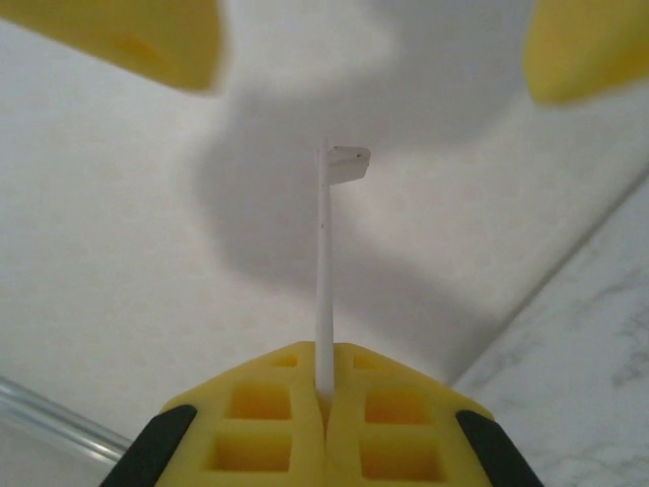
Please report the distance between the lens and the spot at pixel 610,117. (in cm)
46.3 cm.
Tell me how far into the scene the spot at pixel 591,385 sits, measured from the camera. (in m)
0.391 m.
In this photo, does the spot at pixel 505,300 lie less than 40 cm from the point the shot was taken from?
Nope.
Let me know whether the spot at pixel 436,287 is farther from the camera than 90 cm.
Nope.
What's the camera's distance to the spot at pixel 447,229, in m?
0.517 m.
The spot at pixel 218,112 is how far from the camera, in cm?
46.8 cm.
